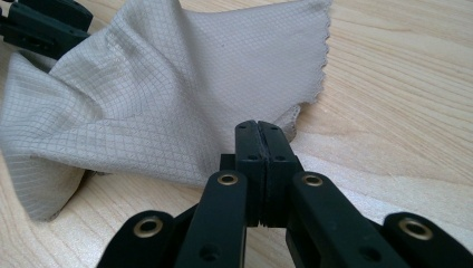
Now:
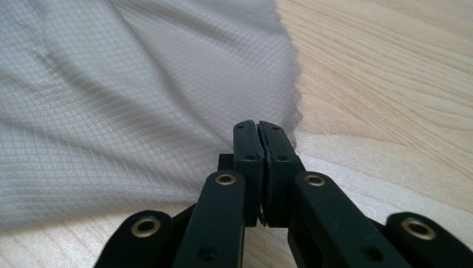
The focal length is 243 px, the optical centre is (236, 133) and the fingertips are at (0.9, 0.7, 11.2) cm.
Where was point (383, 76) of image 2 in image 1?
[447, 112]
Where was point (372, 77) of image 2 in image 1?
[434, 113]
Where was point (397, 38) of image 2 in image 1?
[458, 71]
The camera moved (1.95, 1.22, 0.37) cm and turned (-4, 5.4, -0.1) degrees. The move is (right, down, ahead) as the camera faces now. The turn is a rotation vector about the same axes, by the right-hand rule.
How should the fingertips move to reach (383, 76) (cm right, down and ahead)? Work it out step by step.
In image 1: (447, 112)
Lens distortion: small
Without the rotation = (447, 112) rotated by (4, -5.4, 0.1) degrees = (411, 97)
Disparity in x = 411 - 383 = 28 px
Pixels from centre = 411 - 236 = 175 px
Depth = (focal length · move right - pixels from centre · move ahead) / disparity = (243 · 1.95 - 175 · 0.37) / 28 = (473.85 - 64.75) / 28 = 409.1 / 28 = 14.6 cm
Right of the camera = (x - centre x) · depth / focal length = (383 - 236) · 14.6 / 243 = 8.8 cm
Down from the camera = (y - centre y) · depth / focal length = (76 - 133) · 14.6 / 243 = -3.4 cm
Offset = (right, down, depth) - fingertips = (8.8, -3.4, 14.6) - (0.9, 0.7, 11.2) = (7.9, -4.1, 3.4) cm
Between the fingers? no
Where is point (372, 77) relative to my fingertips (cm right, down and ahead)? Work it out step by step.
In image 1: (434, 113)
Lens distortion: small
Without the rotation = (434, 113) rotated by (4, -5.4, 0.1) degrees = (400, 98)
Disparity in x = 400 - 372 = 28 px
Pixels from centre = 400 - 236 = 164 px
Depth = (focal length · move right - pixels from centre · move ahead) / disparity = (243 · 1.95 - 164 · 0.37) / 28 = (473.85 - 60.68) / 28 = 413.17 / 28 = 14.8 cm
Right of the camera = (x - centre x) · depth / focal length = (372 - 236) · 14.8 / 243 = 8.3 cm
Down from the camera = (y - centre y) · depth / focal length = (77 - 133) · 14.8 / 243 = -3.4 cm
Offset = (right, down, depth) - fingertips = (8.3, -3.4, 14.8) - (0.9, 0.7, 11.2) = (7.4, -4.1, 3.6) cm
Between the fingers? no
